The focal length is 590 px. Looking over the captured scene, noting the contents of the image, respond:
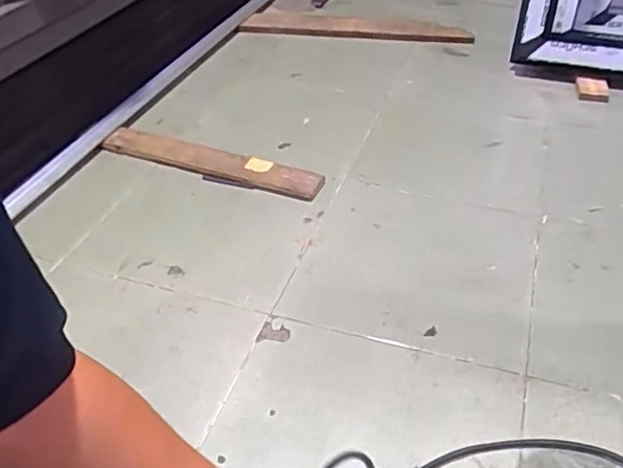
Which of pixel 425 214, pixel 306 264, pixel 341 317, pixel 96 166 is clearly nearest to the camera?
pixel 341 317

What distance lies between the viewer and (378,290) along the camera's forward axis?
1016 mm

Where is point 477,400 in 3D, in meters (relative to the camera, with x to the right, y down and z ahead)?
(0.238, 0.238, 0.824)

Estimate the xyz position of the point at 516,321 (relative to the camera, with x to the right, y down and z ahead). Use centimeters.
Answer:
(34.2, 14.6, 95.8)

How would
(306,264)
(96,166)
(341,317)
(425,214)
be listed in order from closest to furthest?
1. (341,317)
2. (306,264)
3. (425,214)
4. (96,166)

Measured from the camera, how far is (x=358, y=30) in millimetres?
1911

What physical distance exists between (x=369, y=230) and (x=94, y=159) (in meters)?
0.689

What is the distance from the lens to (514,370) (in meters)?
0.868

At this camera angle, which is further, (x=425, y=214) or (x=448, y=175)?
(x=448, y=175)

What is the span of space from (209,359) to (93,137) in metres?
0.894

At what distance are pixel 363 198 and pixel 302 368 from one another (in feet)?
1.511

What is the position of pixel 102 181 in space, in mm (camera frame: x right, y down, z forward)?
(-457, -114, 1308)

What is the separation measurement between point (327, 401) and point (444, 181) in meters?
0.839

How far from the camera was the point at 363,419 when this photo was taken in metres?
0.796

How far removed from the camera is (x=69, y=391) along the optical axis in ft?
1.228

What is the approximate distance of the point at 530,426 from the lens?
785 millimetres

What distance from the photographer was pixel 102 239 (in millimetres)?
1119

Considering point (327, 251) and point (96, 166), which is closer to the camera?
point (327, 251)

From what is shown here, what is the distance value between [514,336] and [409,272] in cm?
22.2

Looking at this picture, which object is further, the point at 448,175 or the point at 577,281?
the point at 448,175

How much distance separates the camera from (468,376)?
2.820 ft

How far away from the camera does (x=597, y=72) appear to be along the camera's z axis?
165.8cm

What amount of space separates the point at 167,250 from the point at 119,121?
58.0 cm
